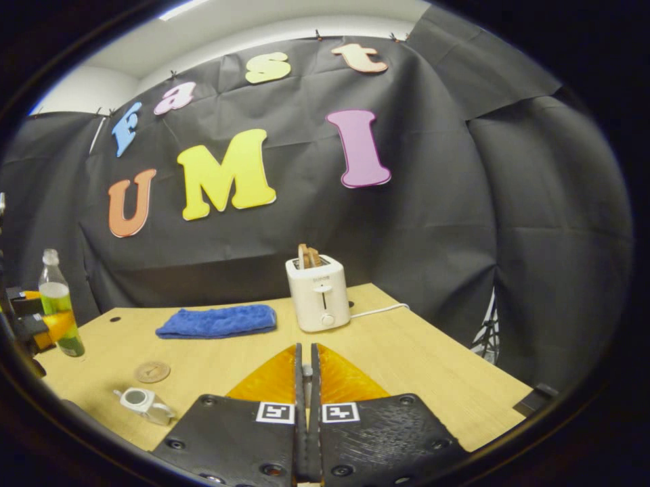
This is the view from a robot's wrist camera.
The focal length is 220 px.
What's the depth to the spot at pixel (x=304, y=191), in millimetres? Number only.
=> 626
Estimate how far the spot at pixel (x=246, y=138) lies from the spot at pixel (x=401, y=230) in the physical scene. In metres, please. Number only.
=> 0.590
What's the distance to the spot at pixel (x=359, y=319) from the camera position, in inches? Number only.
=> 18.9
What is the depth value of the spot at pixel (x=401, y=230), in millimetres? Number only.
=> 632
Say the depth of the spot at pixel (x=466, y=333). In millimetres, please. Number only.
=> 643
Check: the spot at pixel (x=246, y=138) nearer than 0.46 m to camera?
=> no
